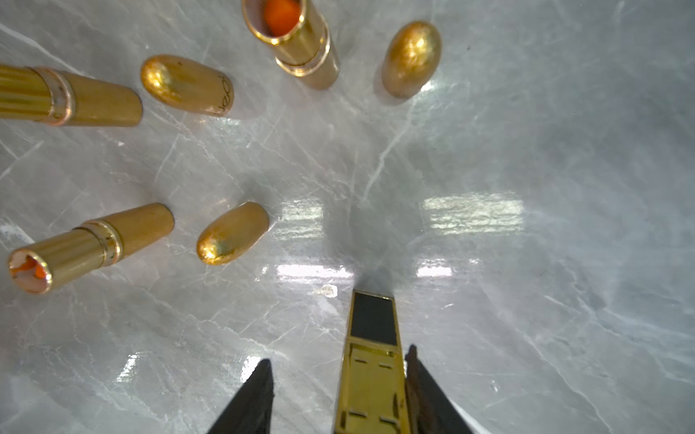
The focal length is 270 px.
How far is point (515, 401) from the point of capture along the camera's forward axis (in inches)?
5.99

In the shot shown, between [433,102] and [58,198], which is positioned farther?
[58,198]

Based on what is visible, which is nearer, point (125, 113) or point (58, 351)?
point (125, 113)

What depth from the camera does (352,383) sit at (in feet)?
0.29

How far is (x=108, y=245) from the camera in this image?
0.357ft

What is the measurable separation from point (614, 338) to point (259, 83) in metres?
0.21

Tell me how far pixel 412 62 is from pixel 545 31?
68 millimetres

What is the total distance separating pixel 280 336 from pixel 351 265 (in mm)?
60

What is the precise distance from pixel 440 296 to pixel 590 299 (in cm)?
7.0

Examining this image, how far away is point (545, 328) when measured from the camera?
14.0 cm

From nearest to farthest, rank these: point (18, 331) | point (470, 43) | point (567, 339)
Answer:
point (470, 43) < point (567, 339) < point (18, 331)

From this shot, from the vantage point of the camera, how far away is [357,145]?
0.13 meters

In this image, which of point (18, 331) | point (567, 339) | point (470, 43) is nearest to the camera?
point (470, 43)

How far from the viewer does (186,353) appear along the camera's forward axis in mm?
166

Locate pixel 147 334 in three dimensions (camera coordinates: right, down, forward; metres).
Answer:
(-0.124, 0.068, 0.165)

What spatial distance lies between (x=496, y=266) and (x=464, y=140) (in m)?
0.06

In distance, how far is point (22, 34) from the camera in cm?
12.9

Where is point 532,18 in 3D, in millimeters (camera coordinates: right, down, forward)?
(73, -73, 110)

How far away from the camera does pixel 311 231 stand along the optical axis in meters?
0.14

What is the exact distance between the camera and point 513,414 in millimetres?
155

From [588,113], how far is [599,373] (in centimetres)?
12.2

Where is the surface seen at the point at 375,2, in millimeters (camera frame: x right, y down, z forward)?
(11, -83, 113)

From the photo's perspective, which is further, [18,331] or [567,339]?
[18,331]
